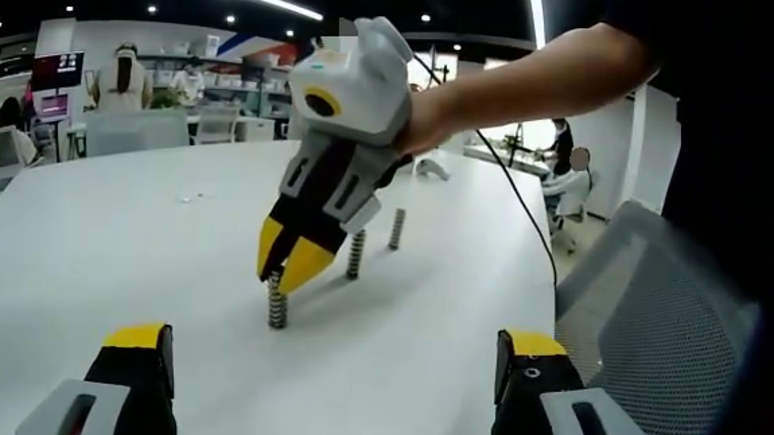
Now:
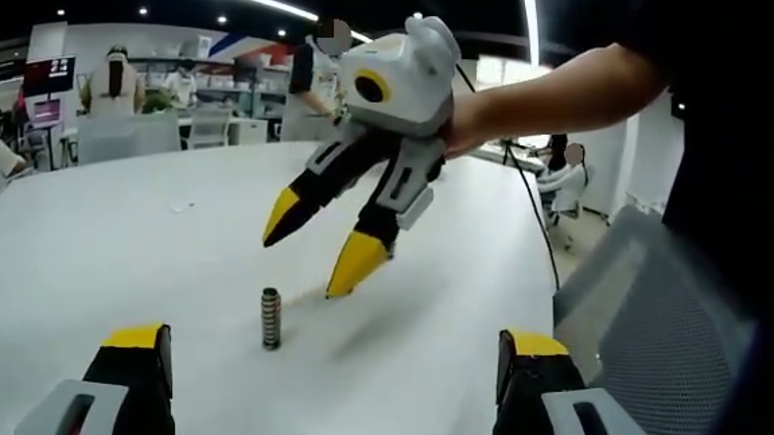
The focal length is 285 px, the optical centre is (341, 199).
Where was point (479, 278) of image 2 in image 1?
[480, 274]
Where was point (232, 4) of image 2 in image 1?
[239, 4]
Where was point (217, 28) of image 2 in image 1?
[225, 28]
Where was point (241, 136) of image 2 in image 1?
[248, 134]
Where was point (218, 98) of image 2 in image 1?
[226, 97]
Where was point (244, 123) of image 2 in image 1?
[251, 122]
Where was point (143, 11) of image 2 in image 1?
[152, 9]
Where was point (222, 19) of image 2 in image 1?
[231, 18]
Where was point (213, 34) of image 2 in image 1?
[221, 33]
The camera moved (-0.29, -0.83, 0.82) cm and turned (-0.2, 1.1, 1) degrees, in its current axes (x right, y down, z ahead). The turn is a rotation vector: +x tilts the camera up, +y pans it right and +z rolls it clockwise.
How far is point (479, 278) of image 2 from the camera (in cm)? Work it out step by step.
Match in image 1: (480, 274)
Lens distortion: too large to triangulate
Depth by eye ≈ 34.3 cm
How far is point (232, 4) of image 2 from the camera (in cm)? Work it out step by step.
Match in image 1: (239, 4)
Lens distortion: too large to triangulate
Depth by eye ≈ 397.5 cm
